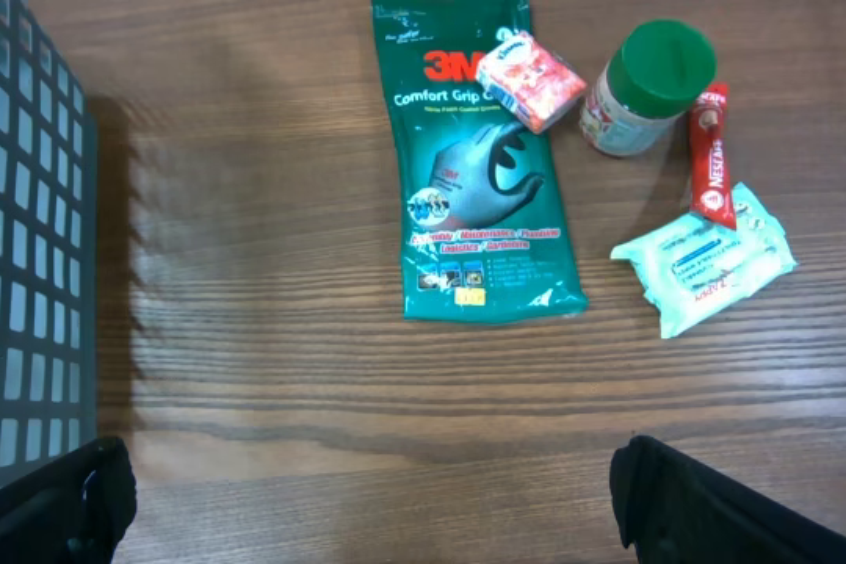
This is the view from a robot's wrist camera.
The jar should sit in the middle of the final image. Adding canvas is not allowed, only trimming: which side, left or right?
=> Left
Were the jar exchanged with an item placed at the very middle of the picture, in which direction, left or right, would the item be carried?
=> Right
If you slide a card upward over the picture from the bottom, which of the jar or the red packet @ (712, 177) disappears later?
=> The jar
